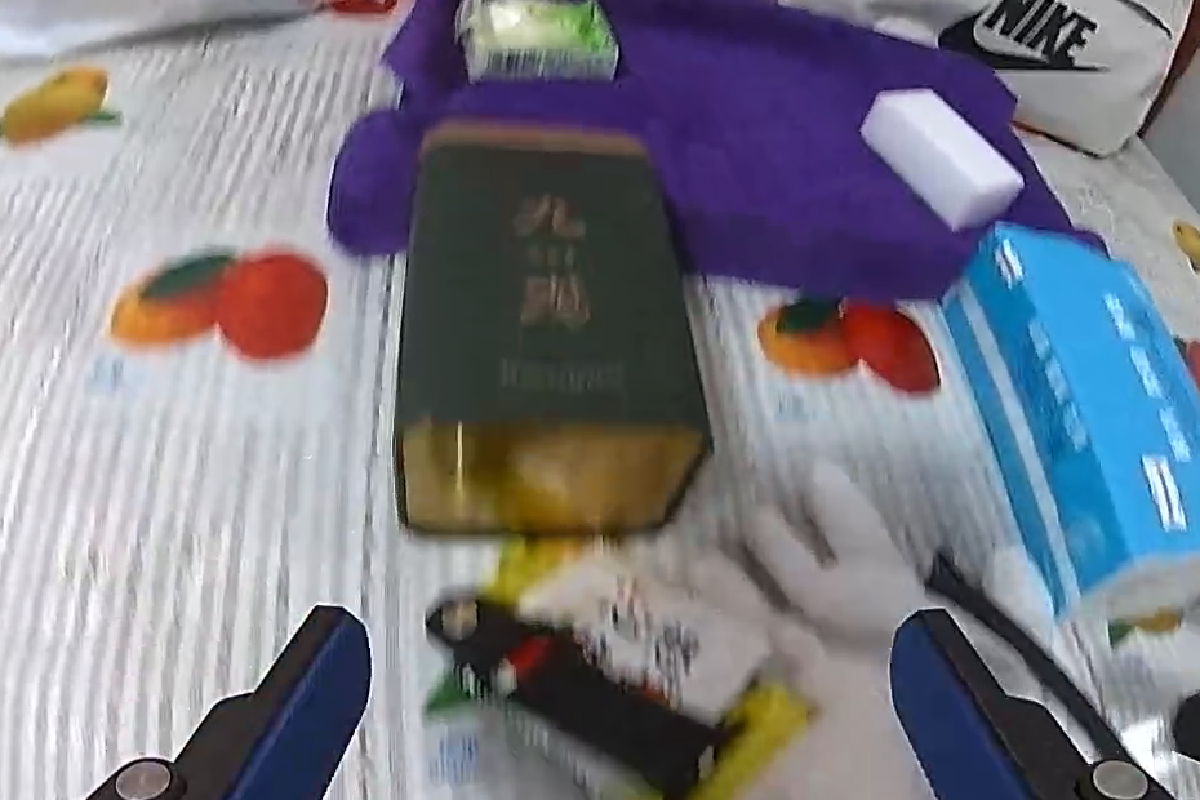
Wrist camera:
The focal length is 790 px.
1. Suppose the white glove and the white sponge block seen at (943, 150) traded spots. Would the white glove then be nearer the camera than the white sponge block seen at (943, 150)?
no
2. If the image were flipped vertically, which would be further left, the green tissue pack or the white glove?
the green tissue pack
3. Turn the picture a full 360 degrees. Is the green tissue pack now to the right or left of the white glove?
left
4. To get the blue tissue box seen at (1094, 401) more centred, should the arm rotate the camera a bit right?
yes
